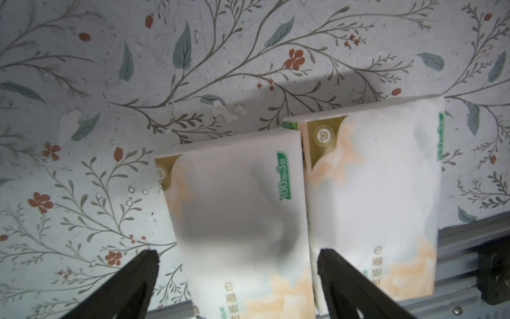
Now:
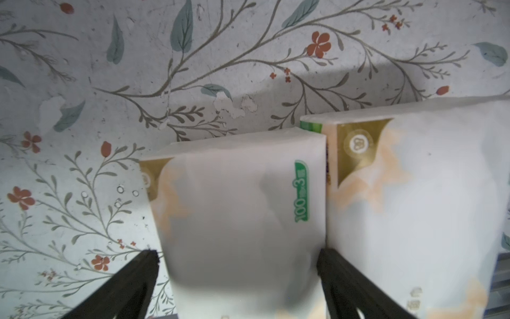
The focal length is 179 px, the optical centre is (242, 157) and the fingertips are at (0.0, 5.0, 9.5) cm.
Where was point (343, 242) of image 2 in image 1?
[321, 214]
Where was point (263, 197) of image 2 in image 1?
[254, 182]
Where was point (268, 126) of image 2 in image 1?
[257, 127]
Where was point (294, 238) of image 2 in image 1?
[282, 212]
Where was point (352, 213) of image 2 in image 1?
[323, 190]
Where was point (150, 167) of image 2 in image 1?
[164, 162]
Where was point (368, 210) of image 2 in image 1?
[334, 186]
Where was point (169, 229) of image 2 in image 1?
[181, 213]
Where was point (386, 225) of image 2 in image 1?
[352, 197]
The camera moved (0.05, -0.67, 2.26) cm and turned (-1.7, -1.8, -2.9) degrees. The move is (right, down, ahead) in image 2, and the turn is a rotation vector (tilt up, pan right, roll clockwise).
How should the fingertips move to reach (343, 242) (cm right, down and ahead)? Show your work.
In image 1: (321, 214)
Lens distortion: small
Corrected for the turn = (321, 214) rotated by (1.7, 1.8, 2.9) degrees = (324, 213)
Disparity in y = 213 - 242 = -29 px
Pixels from centre = 213 - 157 = 56 px
Depth = (focal length * move down - pixels from centre * move ahead) / disparity = (179 * (-0.67) - 56 * 2.26) / (-29) = (-119.93 - 126.56) / (-29) = -246.49 / (-29) = 8.5 cm
Right of the camera: about 4.8 cm
Down from the camera: about 3.8 cm
From the fingertips = (right, down, depth) - fingertips = (4.8, 3.8, 8.5) - (0.0, 5.0, 9.5) = (4.8, -1.2, -1.0) cm
Is that point where the fingertips would close? maybe
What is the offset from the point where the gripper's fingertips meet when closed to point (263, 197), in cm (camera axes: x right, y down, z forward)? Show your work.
In image 1: (254, 182)
Lens distortion: small
Corrected for the turn = (254, 182) rotated by (1.7, 1.8, 2.9) degrees = (258, 177)
Disparity in y = 177 - 197 = -20 px
Pixels from centre = 177 - 157 = 20 px
Depth = (focal length * move down - pixels from centre * move ahead) / disparity = (179 * (-0.67) - 20 * 2.26) / (-20) = (-119.93 - 45.2) / (-20) = -165.13 / (-20) = 8.3 cm
Right of the camera: about 0.9 cm
Down from the camera: about 1.7 cm
From the fingertips = (right, down, depth) - fingertips = (0.9, 1.7, 8.3) - (0.0, 5.0, 9.5) = (0.9, -3.3, -1.2) cm
Is that point where the fingertips would close? no
